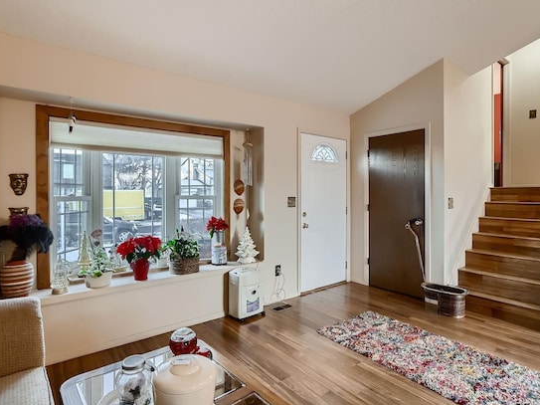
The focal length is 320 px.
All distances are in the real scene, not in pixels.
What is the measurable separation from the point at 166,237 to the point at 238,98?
168 centimetres

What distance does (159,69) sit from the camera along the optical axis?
2856mm

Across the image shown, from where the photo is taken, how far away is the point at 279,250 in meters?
3.87

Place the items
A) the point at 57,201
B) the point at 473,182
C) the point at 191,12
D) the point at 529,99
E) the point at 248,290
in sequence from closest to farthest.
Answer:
the point at 191,12, the point at 57,201, the point at 248,290, the point at 473,182, the point at 529,99

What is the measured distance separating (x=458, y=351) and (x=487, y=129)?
3316mm

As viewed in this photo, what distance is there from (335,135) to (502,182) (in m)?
3.14

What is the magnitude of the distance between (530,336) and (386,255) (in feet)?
5.38

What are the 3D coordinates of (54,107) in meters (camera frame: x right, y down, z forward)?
(-1.81, -0.79, 2.65)

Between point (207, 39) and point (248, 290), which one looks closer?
point (207, 39)

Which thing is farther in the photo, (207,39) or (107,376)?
(207,39)

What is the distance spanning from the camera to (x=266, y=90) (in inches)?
140

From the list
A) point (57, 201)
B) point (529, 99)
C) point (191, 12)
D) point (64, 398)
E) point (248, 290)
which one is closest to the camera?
point (64, 398)

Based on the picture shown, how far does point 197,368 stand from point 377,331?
7.30 ft

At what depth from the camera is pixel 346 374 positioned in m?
2.32

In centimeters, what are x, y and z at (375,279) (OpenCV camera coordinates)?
(143, 104, 442)

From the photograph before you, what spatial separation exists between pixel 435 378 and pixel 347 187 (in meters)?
2.79

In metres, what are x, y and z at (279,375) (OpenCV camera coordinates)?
(0.07, 1.23, 2.30)

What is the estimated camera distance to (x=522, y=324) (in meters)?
3.21

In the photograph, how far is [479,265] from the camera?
155 inches

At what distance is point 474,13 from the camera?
9.68ft

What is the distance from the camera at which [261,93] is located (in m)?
3.61

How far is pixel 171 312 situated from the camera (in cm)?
302

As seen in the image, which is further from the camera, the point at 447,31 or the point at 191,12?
the point at 447,31
